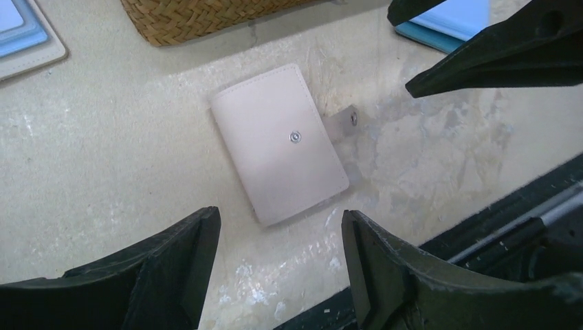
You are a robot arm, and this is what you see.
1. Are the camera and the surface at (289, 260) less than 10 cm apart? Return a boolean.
False
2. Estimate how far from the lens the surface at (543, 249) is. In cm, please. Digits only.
29.1
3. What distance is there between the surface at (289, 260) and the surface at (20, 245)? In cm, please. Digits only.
18.4
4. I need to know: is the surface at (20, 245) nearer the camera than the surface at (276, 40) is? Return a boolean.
True
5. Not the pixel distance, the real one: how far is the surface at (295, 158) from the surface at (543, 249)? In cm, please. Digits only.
27.0
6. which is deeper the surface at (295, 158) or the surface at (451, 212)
surface at (451, 212)
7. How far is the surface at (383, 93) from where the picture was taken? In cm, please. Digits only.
27.7
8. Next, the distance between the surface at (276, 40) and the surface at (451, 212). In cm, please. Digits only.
23.0
